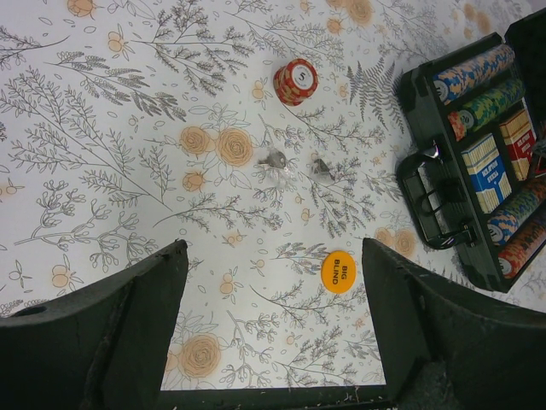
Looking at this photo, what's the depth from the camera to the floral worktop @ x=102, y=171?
approximately 27.9 centimetres
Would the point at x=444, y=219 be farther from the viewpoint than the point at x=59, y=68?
yep
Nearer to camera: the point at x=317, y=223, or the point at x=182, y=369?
the point at x=182, y=369
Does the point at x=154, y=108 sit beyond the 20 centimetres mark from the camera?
yep
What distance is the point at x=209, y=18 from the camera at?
approximately 33.2 centimetres
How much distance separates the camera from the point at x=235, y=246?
approximately 33.1 centimetres
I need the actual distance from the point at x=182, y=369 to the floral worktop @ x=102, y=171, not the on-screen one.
approximately 18.8 centimetres
